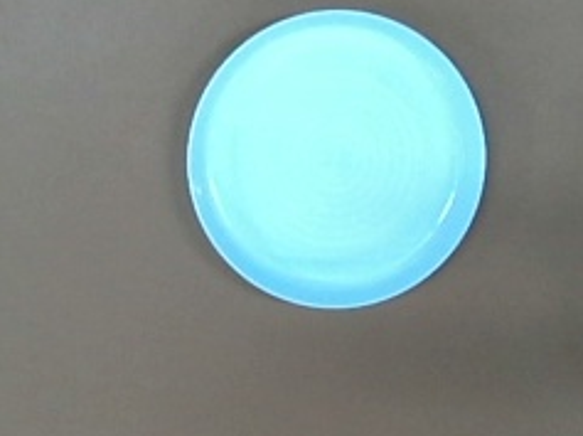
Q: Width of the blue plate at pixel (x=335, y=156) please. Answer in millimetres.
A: 187 millimetres
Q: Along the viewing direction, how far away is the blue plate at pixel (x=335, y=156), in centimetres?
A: 60.8 centimetres
